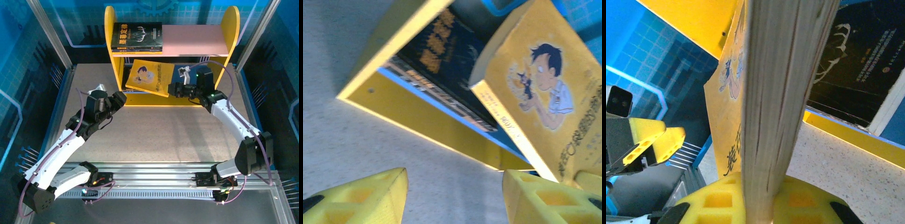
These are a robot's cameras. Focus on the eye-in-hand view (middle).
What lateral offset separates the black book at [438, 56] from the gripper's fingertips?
Roughly 2.4 centimetres left.
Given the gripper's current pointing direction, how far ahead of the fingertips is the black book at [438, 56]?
Around 18.9 centimetres forward.
